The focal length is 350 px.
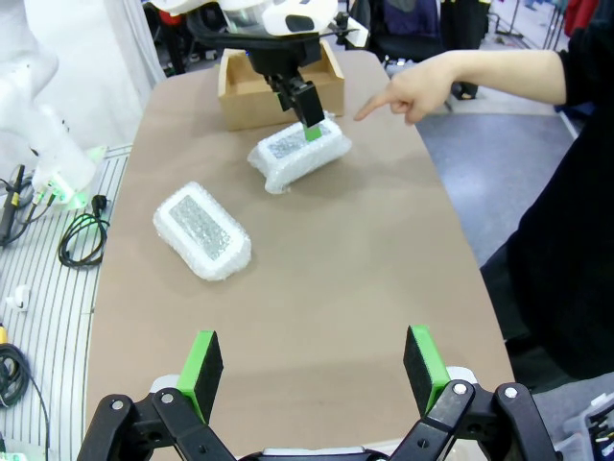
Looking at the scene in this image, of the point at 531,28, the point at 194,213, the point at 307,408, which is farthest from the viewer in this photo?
the point at 531,28

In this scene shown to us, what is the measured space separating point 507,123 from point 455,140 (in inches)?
21.06

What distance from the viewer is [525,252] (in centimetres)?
56.4

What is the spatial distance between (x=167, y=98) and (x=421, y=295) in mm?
734

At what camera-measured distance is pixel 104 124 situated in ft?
5.867

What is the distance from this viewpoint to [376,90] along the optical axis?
0.739 metres

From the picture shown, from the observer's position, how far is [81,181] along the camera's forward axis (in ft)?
2.577

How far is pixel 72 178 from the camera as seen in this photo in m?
0.759

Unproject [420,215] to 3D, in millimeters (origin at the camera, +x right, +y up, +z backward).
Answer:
(181, 36, -541)

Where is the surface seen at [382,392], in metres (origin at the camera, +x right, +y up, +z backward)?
(0.092, -0.190, -0.397)

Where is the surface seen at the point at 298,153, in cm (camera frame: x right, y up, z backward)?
(-1.4, 13.7, -55.5)

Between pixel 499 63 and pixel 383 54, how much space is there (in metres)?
1.734

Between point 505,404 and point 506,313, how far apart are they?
690mm

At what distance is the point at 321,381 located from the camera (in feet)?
1.348

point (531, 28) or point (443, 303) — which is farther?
point (531, 28)

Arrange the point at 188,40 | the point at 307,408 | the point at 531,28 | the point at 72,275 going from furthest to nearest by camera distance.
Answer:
the point at 531,28
the point at 188,40
the point at 72,275
the point at 307,408

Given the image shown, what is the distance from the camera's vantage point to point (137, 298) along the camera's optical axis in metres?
0.486

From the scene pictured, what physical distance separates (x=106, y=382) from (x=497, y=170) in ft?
6.744

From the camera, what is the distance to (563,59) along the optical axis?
0.378 metres

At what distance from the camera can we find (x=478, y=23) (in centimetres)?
178.5

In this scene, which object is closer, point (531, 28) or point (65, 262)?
point (65, 262)

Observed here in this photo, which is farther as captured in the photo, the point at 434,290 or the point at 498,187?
the point at 498,187

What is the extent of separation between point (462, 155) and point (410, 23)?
1008 mm
